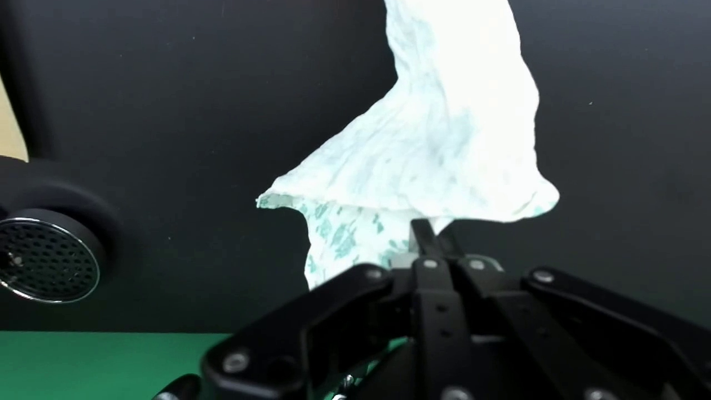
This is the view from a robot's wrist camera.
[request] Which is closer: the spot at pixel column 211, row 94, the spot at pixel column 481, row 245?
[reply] the spot at pixel column 211, row 94
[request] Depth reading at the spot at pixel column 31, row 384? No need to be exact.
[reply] approx. 0.38 m
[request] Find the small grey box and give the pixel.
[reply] I can't find the small grey box in this picture.
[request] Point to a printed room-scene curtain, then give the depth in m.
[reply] I don't see any printed room-scene curtain in this image.
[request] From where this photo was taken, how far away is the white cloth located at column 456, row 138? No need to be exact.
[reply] approx. 0.17 m
